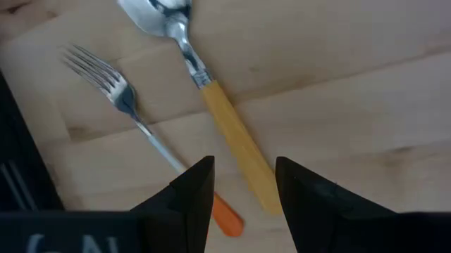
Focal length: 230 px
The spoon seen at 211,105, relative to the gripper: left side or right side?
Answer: Left, as far as I can tell.
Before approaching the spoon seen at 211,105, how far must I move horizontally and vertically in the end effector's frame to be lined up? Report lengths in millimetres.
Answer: It's 20 millimetres left and 20 millimetres up in the gripper's frame.
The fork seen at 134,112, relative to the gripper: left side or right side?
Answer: Left, as far as I can tell.
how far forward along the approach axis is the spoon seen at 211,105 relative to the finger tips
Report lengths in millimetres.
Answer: About 41 millimetres along the axis.
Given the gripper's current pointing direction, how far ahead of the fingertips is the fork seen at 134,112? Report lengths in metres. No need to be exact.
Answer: Around 0.06 metres forward.
